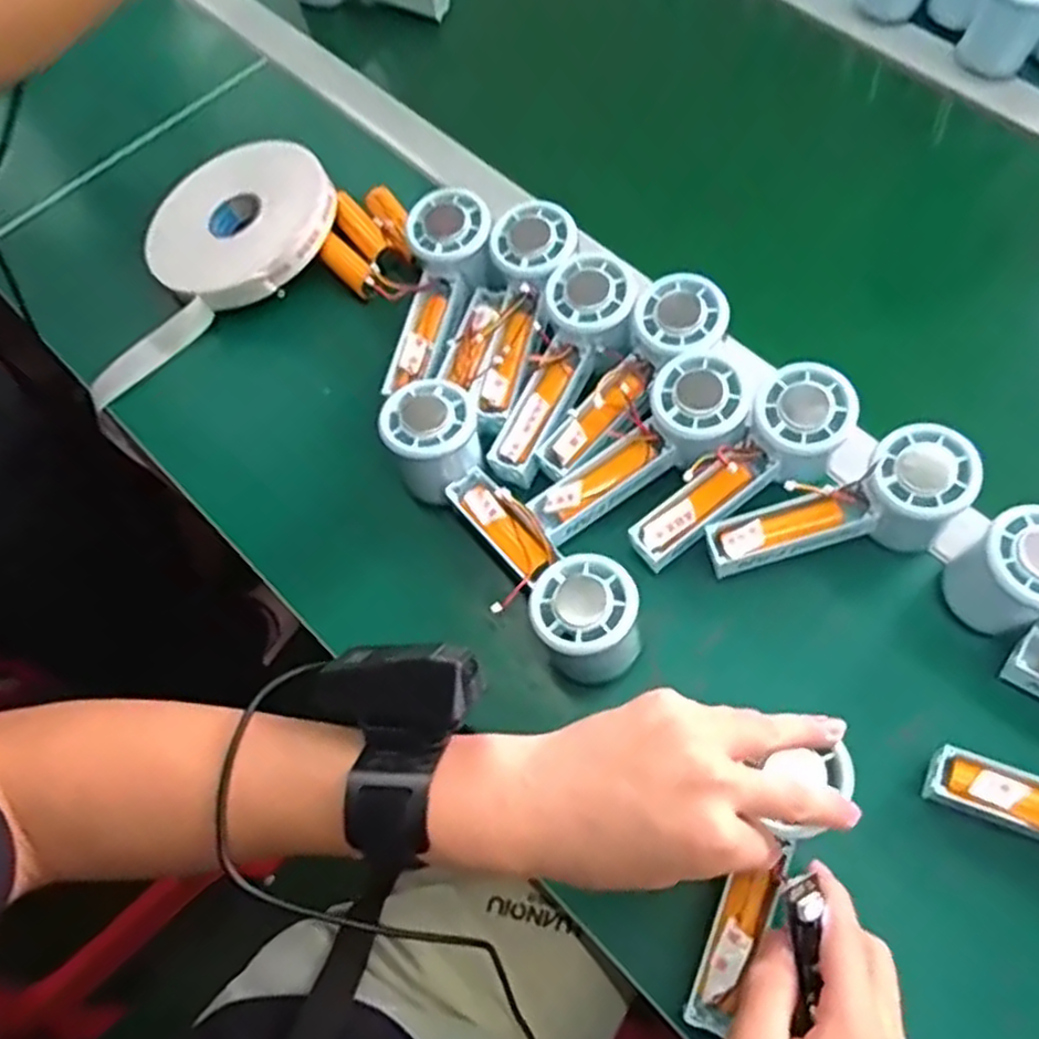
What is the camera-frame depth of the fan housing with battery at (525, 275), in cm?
50.9
